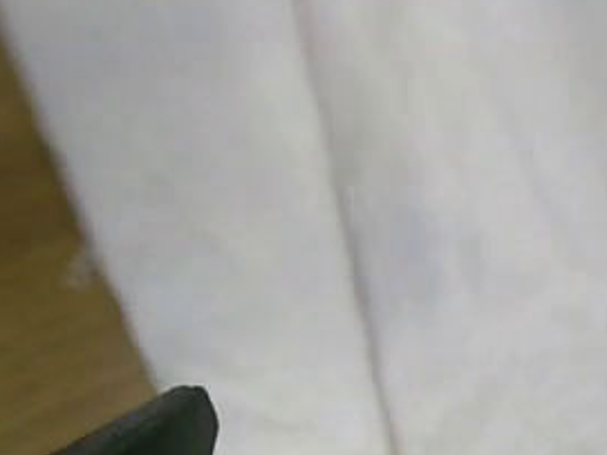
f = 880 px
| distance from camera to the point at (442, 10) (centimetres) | 29.0 |
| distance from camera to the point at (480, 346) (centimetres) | 30.5 |
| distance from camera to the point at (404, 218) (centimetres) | 29.9 |
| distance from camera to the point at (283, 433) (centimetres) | 30.0 |
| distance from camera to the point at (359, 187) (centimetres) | 29.6 |
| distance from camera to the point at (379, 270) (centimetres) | 29.8 |
